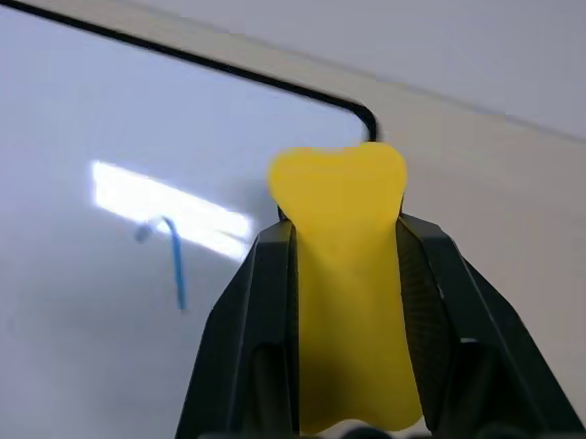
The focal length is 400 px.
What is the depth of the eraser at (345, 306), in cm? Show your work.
Real span ≈ 6.3 cm
Endpoints: (336, 149), (352, 418)
Apparent span = √((352 − 336)² + (418 − 149)²) = 269 px
Depth = focal length × real span ÷ apparent span = 400 × 6.3 ÷ 269 = 9.4 cm
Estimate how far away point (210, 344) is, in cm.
6.3
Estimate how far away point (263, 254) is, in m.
0.078
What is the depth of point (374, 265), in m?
0.095
